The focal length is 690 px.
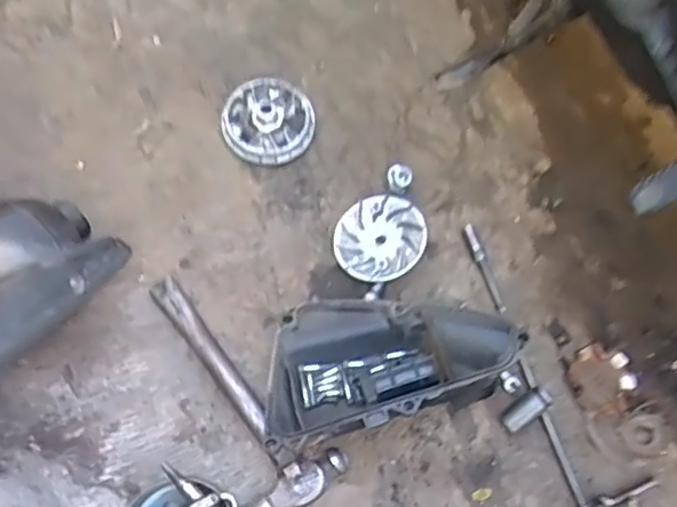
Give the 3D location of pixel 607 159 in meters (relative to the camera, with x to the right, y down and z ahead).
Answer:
(0.366, -0.128, 0.905)

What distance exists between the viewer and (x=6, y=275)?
685 mm

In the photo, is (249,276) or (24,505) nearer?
(24,505)

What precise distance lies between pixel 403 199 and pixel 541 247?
189mm

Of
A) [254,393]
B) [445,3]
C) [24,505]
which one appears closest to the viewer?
[24,505]

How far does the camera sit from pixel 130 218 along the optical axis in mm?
873

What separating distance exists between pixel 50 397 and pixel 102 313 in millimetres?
108

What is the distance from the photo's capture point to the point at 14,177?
2.941 feet

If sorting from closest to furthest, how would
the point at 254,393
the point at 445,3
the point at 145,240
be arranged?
the point at 254,393
the point at 145,240
the point at 445,3

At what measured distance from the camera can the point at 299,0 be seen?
3.210ft

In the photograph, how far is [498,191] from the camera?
88.0cm

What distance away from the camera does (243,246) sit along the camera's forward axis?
857mm

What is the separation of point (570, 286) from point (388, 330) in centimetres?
24.5

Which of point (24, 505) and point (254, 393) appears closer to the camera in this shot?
point (24, 505)

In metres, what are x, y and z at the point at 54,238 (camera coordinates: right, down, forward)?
(-0.283, -0.012, 0.754)

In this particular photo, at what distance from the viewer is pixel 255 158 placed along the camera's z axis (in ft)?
2.876

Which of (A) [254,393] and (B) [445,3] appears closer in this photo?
(A) [254,393]

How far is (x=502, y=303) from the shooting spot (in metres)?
0.810

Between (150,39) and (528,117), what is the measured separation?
19.63 inches

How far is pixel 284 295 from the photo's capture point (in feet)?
2.738

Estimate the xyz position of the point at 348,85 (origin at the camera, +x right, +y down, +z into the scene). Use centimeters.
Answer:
(1.8, -21.8, 93.3)

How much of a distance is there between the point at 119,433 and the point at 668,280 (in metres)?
0.675

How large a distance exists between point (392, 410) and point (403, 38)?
0.522 meters
